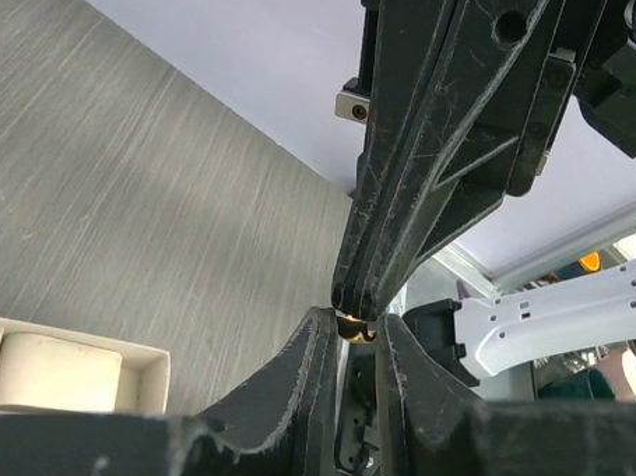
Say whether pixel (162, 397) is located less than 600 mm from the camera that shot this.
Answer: yes
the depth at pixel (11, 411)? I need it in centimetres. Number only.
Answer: 32.4
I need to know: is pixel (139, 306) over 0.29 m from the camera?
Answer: yes
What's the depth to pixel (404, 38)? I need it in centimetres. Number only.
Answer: 13.5
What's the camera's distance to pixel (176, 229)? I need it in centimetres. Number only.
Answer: 54.1
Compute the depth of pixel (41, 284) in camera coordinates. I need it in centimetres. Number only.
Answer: 43.8
